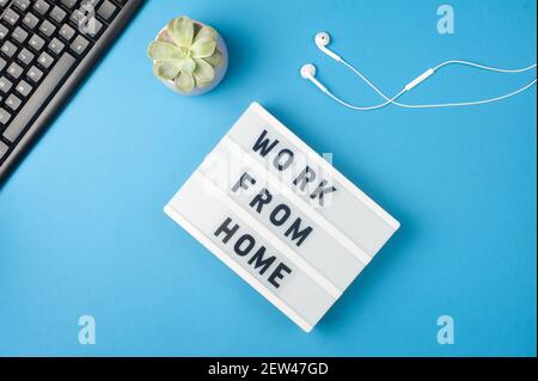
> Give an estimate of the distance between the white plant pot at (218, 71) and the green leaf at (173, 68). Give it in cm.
5 cm
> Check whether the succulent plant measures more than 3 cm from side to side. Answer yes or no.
yes
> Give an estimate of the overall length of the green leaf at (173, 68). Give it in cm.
4 cm
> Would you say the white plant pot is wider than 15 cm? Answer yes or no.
no
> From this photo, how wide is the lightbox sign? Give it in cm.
20 cm
